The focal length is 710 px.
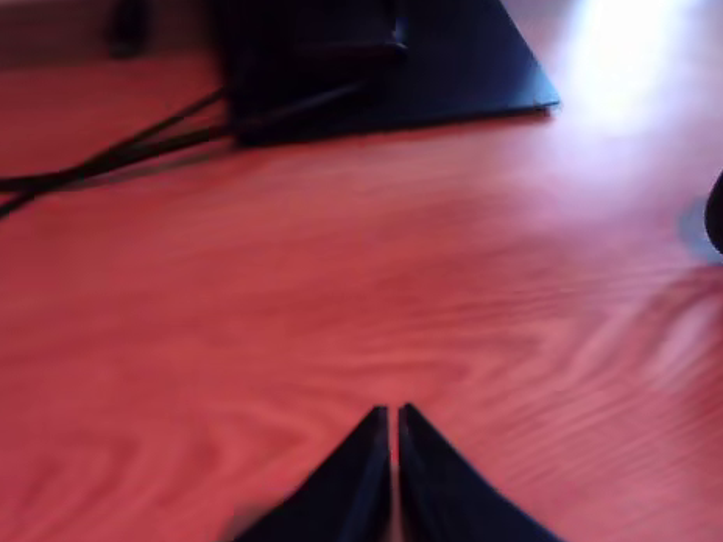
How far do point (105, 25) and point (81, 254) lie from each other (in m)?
0.198

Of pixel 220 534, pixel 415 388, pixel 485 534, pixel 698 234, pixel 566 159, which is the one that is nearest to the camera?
pixel 485 534

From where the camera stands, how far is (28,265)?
0.320 m

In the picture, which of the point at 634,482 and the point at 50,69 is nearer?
the point at 634,482

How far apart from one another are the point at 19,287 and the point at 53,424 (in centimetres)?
7.5

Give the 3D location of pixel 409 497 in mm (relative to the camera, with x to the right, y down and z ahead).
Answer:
(7, 34, 106)

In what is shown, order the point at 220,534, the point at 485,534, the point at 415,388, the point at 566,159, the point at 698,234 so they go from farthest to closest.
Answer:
the point at 566,159, the point at 698,234, the point at 415,388, the point at 220,534, the point at 485,534

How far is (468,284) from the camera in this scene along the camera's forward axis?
30.8 centimetres

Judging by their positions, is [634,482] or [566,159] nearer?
[634,482]

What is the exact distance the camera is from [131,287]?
31.1cm

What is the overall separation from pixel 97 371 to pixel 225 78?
0.635ft

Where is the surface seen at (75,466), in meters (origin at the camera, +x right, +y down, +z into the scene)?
(-0.104, 0.071, 0.258)

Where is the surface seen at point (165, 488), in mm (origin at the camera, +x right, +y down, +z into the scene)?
(-69, 77, 252)

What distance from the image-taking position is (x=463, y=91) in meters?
0.389

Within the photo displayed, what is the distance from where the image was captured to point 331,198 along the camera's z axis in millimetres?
344

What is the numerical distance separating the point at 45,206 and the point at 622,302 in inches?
10.66

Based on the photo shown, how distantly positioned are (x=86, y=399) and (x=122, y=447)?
27mm

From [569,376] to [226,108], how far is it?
230 millimetres

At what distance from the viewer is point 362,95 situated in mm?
389

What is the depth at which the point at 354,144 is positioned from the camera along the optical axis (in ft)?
1.213

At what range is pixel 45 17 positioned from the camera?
458mm

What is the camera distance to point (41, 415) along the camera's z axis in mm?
272

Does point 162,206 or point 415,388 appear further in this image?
point 162,206
